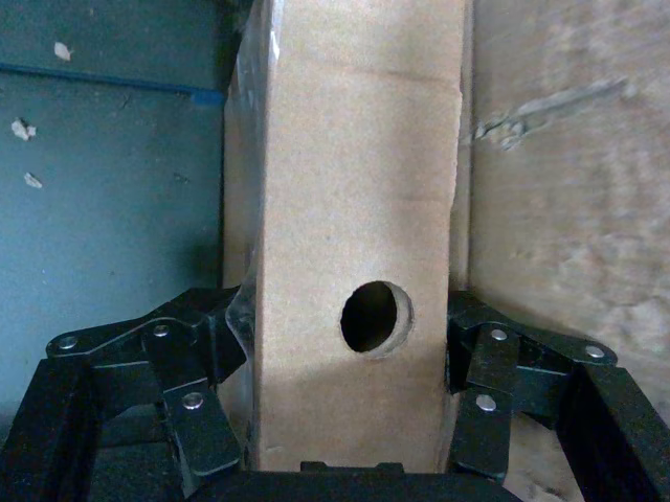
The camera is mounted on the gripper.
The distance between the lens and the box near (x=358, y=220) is 112 mm.
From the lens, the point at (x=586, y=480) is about 99 mm away.
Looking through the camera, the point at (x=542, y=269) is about 132 mm away.
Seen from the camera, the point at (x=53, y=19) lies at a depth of 192 mm.
